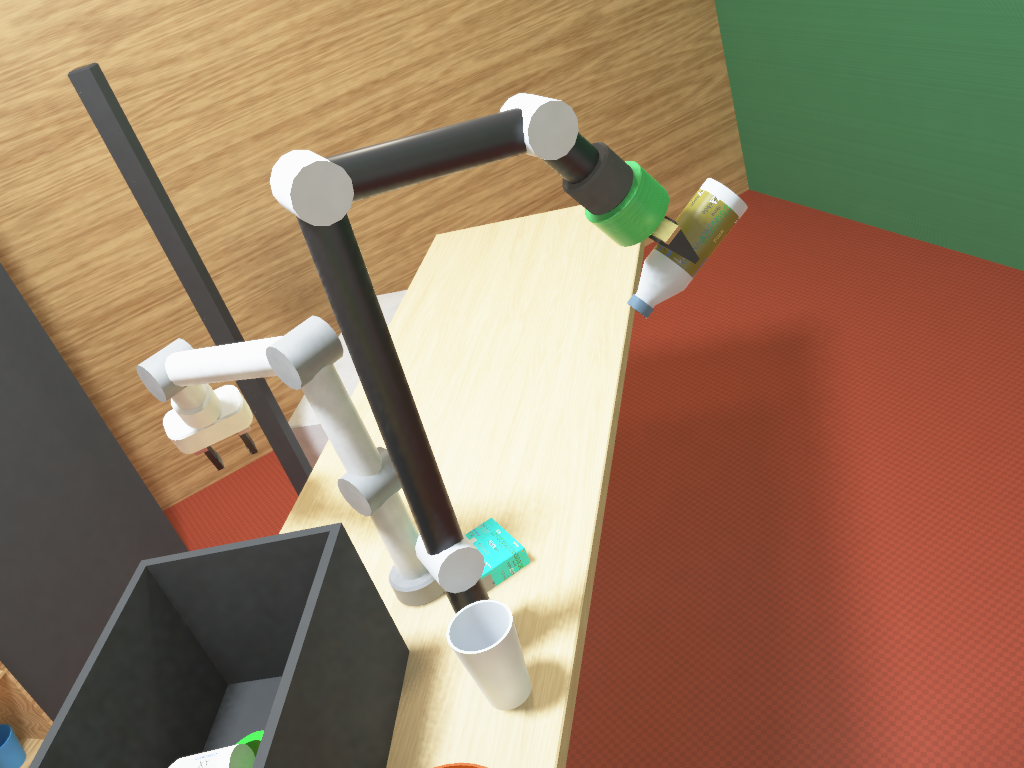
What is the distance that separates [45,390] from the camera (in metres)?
2.624

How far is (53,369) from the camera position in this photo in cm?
266.2

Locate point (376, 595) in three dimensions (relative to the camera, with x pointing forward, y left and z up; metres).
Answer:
(1.147, 0.160, -0.250)

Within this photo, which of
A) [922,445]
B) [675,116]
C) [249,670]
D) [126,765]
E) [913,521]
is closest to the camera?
[126,765]

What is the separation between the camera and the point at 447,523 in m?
1.064

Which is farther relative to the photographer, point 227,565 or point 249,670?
point 249,670

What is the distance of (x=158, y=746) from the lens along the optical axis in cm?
109.5

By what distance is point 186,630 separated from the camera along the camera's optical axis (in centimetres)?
119.2

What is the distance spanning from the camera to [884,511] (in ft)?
7.803

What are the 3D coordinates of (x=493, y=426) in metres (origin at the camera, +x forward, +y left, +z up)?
(1.563, 0.030, -0.068)

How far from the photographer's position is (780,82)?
357.0cm

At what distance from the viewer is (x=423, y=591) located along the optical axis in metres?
1.255

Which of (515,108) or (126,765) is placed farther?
(126,765)

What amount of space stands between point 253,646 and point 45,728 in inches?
51.41

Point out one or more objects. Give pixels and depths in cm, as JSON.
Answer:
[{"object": "bottle", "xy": [702, 237], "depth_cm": 108.6}, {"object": "cup", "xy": [494, 662], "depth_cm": 103.7}]

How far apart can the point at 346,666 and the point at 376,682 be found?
78 millimetres

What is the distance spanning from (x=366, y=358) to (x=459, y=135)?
0.760 feet

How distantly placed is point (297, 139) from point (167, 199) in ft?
3.730
